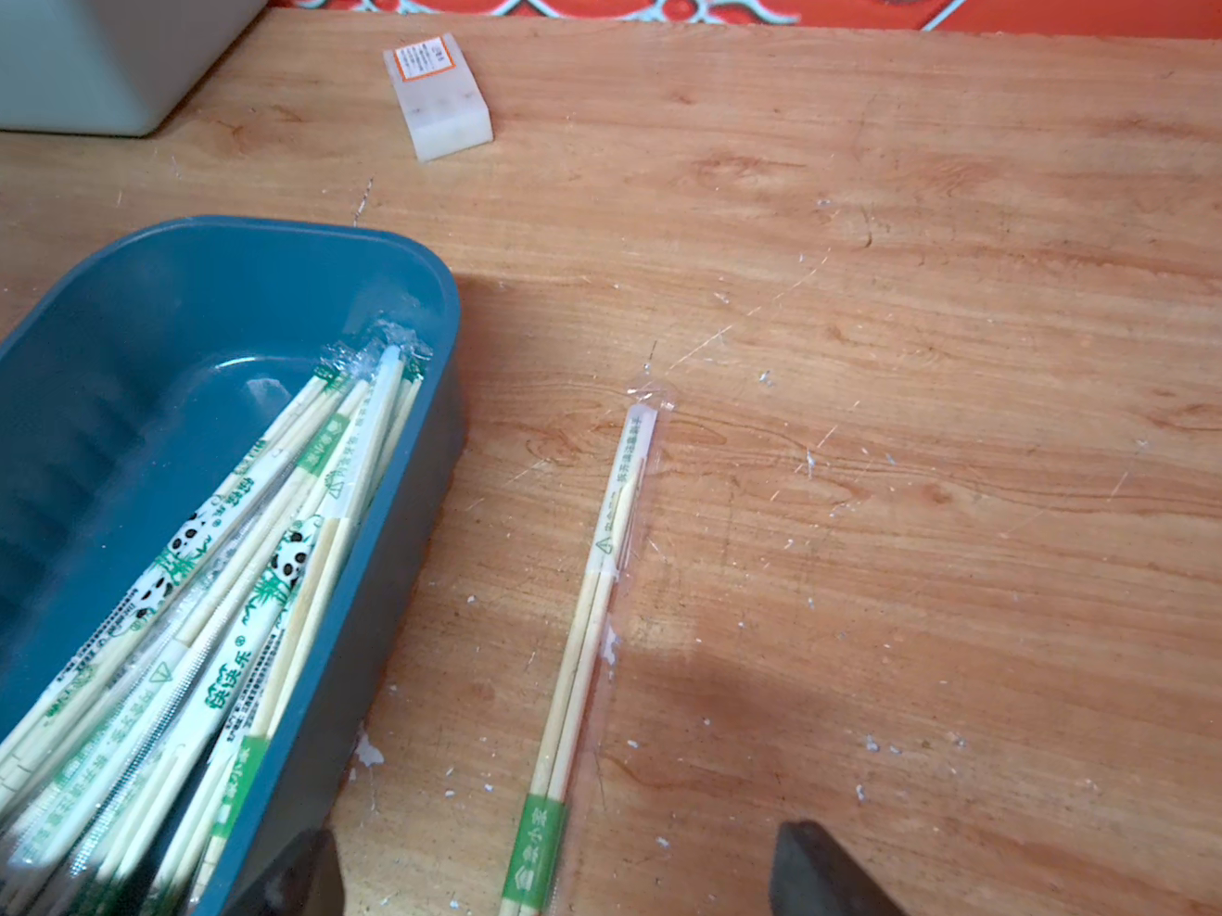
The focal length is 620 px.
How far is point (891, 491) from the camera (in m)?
0.240
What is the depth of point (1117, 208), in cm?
30.8
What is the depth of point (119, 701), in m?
0.214
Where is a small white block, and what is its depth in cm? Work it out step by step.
Pixel: (429, 70)
Edges: (401, 109), (474, 84)
Size in the image = sqrt((474 - 401)^2 + (109 - 84)^2) = 77 px
Real size ≈ 4.7 cm
Distance from the camera = focal length * real size / size in the image = 620 * 4.7 / 77 = 37.8 cm
